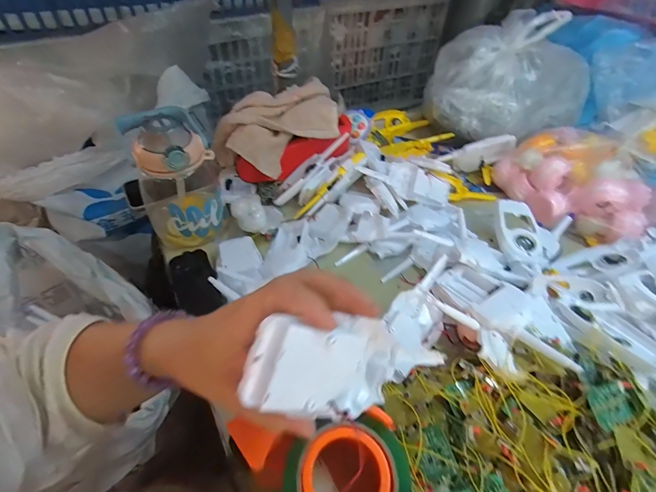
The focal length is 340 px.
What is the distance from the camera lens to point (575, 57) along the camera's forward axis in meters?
0.675

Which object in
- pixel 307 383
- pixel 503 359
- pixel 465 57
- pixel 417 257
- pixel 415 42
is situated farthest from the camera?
pixel 415 42

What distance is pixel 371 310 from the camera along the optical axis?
0.723 feet

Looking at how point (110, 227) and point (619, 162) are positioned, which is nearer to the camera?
point (619, 162)

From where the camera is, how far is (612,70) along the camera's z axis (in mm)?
667

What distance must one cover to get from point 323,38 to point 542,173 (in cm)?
73.3

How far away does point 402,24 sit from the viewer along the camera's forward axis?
4.027ft

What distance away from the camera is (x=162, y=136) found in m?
0.419

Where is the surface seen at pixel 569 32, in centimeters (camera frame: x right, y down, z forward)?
(56.0, -49.5, 79.4)

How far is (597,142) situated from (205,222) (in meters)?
0.632

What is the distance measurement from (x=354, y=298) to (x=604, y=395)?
29.2cm

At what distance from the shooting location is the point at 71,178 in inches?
24.58

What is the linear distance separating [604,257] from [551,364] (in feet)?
0.821

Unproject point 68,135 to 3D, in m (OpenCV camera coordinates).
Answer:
(-0.447, -0.189, 0.590)

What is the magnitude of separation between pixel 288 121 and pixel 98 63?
0.393 m

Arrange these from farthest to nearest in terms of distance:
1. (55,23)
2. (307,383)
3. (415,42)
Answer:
(415,42) > (55,23) > (307,383)

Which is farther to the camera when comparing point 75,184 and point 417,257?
point 75,184

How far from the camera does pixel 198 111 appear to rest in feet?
2.344

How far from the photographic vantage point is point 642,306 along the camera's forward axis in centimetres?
40.6

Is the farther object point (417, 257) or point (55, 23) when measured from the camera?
point (55, 23)

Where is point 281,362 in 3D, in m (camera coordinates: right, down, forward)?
(-0.024, 0.061, 0.179)

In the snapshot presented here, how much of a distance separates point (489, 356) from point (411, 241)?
20.7 cm

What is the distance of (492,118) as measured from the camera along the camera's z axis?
0.639 m
